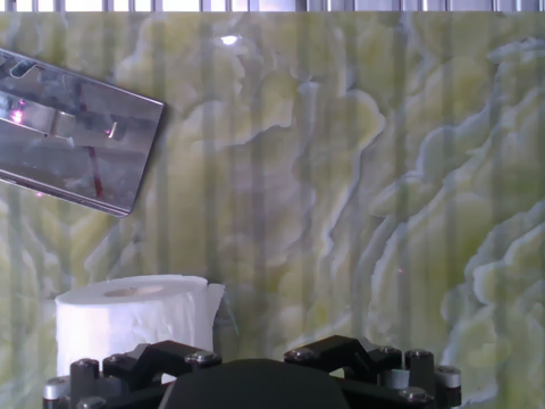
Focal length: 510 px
What's the range from the camera to the spot at pixel column 42, row 201? [mm] Reply in plain English.
That's 419 mm.

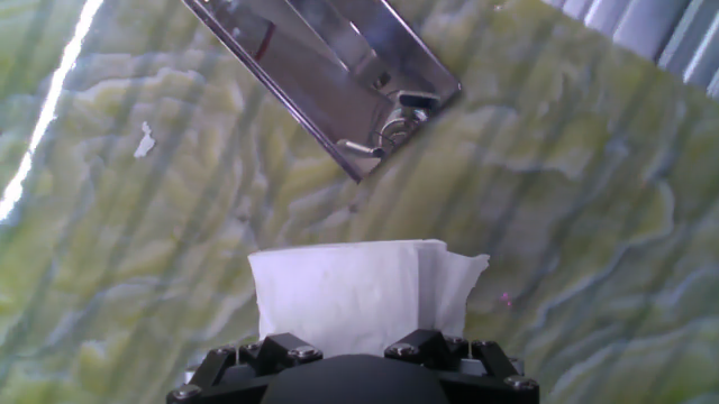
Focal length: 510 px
What's the range from the camera to the spot at pixel column 361, row 134? [mm] Reply in plain English.
That's 360 mm.

